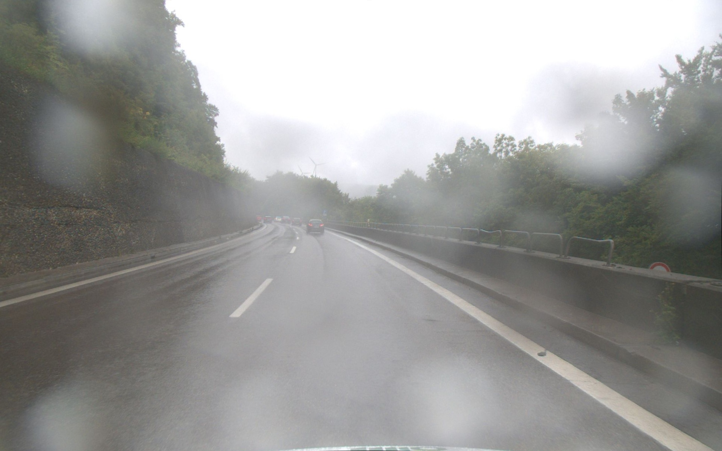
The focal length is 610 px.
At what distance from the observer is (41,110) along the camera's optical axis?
17111 mm

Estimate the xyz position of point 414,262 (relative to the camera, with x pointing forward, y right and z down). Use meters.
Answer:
(22.46, 1.76, 1.44)

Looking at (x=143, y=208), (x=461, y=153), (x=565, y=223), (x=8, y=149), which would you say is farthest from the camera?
(x=461, y=153)

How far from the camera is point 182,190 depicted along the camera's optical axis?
33.0m

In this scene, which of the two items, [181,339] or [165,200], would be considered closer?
[181,339]

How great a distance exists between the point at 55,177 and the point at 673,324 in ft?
51.5

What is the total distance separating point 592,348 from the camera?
7.46m

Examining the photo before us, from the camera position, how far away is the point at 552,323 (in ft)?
29.5

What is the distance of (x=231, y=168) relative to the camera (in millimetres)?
53088

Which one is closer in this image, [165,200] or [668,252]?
[668,252]

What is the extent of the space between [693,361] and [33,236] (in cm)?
1414

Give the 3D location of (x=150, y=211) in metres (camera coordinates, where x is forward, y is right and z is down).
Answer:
(25.58, -9.09, -0.43)

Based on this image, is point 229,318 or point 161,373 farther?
point 229,318

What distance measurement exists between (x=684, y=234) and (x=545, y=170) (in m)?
20.6

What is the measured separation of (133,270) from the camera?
56.7 feet

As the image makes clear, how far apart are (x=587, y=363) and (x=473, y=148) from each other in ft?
190

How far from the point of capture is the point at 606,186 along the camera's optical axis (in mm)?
33254

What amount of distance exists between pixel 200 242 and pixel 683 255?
24.1 meters

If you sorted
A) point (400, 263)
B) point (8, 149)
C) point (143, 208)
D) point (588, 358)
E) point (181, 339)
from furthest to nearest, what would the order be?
point (143, 208)
point (400, 263)
point (8, 149)
point (181, 339)
point (588, 358)

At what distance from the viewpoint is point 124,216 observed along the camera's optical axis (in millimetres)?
21899

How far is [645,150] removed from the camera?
1157 inches

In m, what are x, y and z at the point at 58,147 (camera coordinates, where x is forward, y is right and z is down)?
(17.35, -8.82, -2.02)

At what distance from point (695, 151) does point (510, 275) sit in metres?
14.3
